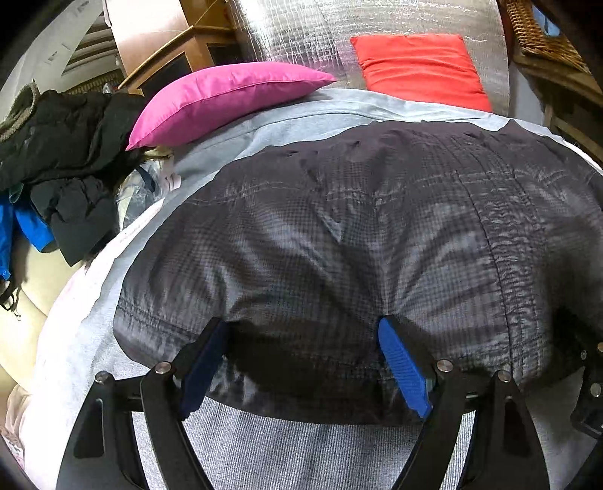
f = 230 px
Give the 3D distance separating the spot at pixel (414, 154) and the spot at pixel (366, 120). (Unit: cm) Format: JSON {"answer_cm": 27.4}
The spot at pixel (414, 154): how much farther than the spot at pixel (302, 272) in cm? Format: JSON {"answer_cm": 3.5}
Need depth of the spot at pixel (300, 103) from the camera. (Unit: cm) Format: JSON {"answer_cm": 39.7}
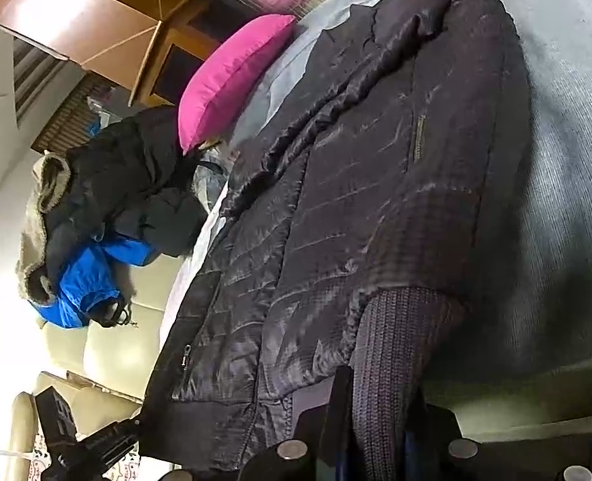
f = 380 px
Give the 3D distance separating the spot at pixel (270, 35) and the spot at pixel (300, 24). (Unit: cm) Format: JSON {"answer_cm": 9.8}
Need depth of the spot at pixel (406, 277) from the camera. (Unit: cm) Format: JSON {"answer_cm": 10.5}
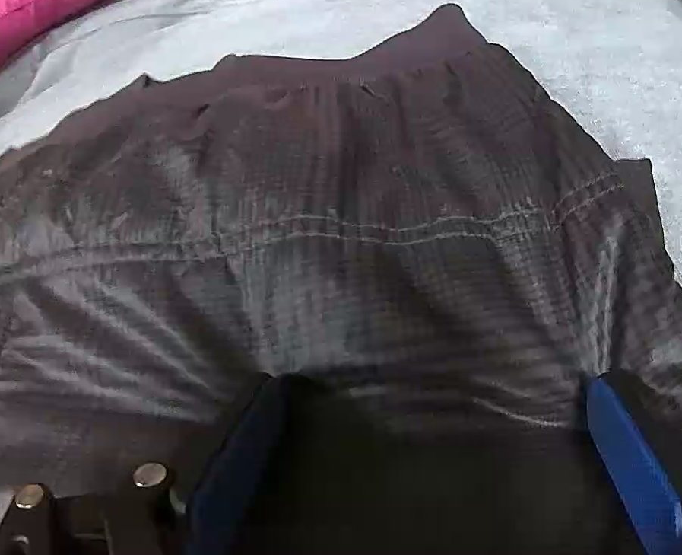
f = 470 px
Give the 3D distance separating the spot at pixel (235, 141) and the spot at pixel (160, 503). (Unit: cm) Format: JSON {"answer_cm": 13.2}
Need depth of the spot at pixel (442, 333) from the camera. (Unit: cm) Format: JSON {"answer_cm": 11.6}
